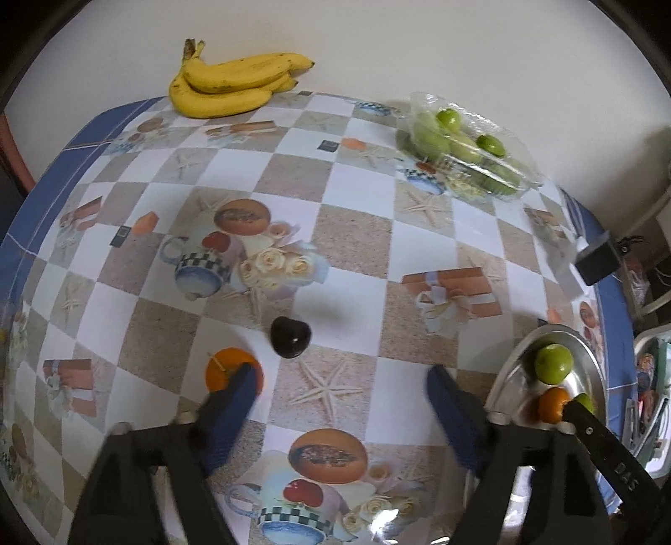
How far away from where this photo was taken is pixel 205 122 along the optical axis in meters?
0.260

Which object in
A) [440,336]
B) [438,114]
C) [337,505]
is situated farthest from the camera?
[438,114]

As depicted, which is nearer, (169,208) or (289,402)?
(289,402)

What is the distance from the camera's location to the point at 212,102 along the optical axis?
0.244 metres

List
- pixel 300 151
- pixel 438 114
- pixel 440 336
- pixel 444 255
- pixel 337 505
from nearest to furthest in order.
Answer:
pixel 337 505
pixel 440 336
pixel 444 255
pixel 300 151
pixel 438 114

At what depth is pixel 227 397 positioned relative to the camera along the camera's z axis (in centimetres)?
7.9

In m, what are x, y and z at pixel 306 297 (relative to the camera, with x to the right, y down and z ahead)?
(-0.024, 0.001, 0.186)

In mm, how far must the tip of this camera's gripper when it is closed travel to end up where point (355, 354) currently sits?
46

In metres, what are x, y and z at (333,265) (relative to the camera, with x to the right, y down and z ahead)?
(-0.005, -0.023, 0.198)

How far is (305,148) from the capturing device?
0.248 m

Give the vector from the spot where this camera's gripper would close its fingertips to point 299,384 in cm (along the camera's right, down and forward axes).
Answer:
(-2.7, 2.5, 3.2)

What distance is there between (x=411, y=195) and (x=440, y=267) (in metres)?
0.082

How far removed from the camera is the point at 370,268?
0.201 metres

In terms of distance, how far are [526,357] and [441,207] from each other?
0.556 ft

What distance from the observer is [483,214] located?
0.252 m

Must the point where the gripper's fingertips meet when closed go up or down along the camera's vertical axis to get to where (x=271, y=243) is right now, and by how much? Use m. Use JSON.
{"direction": "up", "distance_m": 0.076}

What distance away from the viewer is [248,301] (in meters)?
0.179

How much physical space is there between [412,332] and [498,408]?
102 millimetres

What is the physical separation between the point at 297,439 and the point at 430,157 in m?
0.310

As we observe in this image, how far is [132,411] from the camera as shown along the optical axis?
0.130 m

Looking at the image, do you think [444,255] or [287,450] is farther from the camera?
[444,255]

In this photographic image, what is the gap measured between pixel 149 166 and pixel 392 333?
0.325 m

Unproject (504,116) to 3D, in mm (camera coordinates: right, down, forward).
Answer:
(268, -292, 280)

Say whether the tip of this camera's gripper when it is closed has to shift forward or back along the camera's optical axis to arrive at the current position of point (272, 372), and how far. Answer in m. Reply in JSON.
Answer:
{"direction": "forward", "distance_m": 0.032}

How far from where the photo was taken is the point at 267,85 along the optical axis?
0.861 ft

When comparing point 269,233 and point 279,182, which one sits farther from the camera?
point 279,182

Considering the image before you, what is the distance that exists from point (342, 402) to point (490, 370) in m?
0.127
